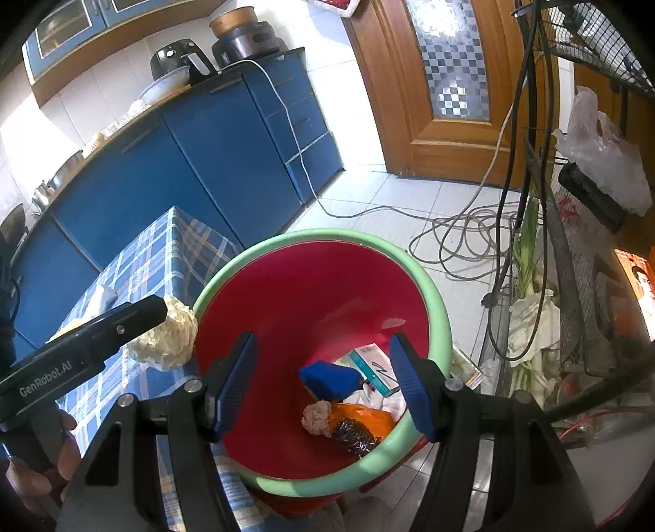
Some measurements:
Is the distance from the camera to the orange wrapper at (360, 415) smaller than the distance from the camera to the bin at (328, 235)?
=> nope
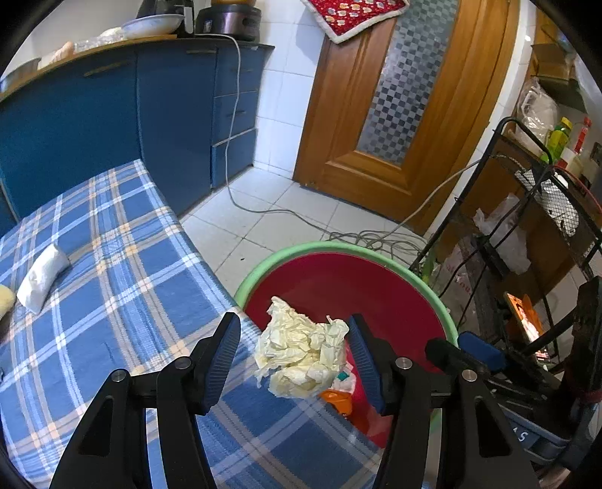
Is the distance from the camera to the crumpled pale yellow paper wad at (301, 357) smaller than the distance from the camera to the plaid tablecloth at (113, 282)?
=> yep
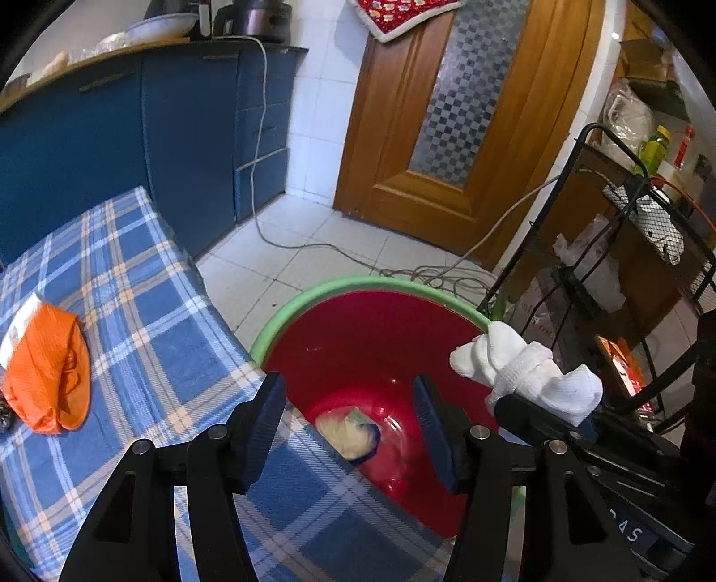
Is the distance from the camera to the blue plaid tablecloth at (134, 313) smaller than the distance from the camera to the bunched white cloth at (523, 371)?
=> nope
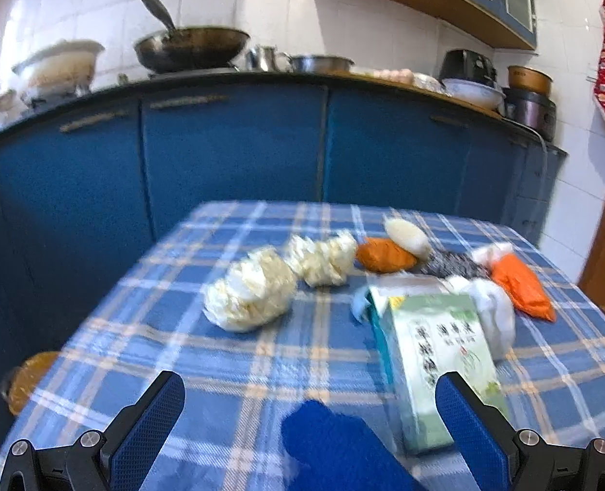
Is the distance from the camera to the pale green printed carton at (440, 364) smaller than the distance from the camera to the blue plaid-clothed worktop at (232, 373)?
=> yep
